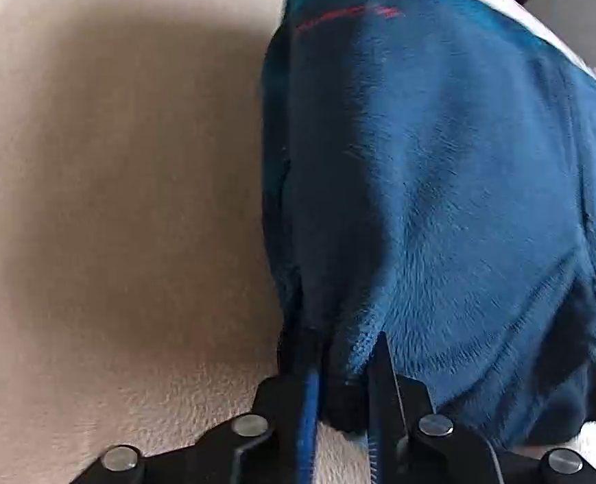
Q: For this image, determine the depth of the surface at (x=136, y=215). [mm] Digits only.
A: 168
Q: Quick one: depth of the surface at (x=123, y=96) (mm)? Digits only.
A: 185
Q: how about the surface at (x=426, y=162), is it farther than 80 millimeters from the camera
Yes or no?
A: Yes.
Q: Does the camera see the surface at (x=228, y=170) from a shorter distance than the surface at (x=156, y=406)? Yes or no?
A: No.
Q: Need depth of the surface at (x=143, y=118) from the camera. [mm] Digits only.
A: 184
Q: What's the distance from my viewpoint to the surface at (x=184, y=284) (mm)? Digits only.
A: 166
